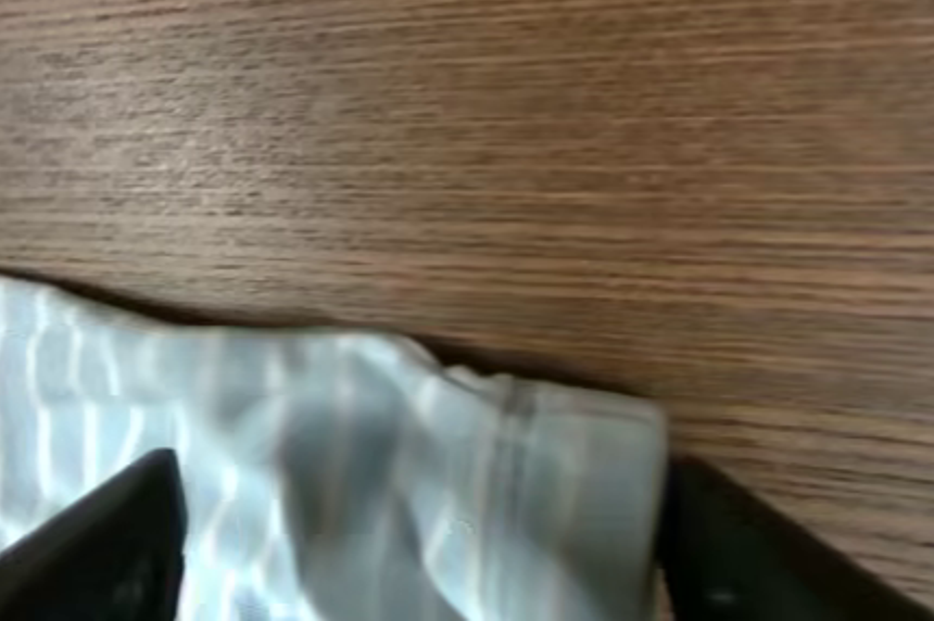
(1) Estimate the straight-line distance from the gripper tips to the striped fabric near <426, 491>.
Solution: The striped fabric near <426, 491> is 0.010 m away.
